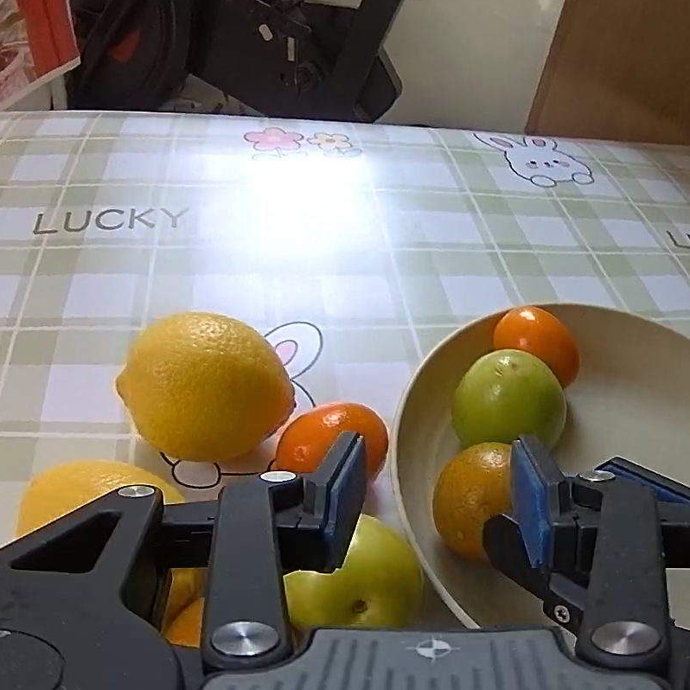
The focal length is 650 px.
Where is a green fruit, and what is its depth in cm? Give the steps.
Pixel: (507, 396)
Edges: (452, 398), (564, 398)
Size in the image = 564 - 452 = 112 px
Physical size ≈ 4.4 cm
Depth = focal length * physical size / size in the image = 650 * 4.4 / 112 = 25.5 cm
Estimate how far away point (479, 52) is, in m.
1.31
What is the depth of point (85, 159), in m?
0.38
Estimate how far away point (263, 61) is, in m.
1.07
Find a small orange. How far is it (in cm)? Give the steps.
Pixel: (532, 329)
Edges: (500, 318), (579, 362)
Size in the image = sqrt((579 - 500)^2 + (362 - 318)^2) = 90 px
Physical size ≈ 4.0 cm
Depth = focal length * physical size / size in the image = 650 * 4.0 / 90 = 28.9 cm
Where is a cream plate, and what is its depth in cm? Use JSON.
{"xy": [652, 399], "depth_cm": 30.7}
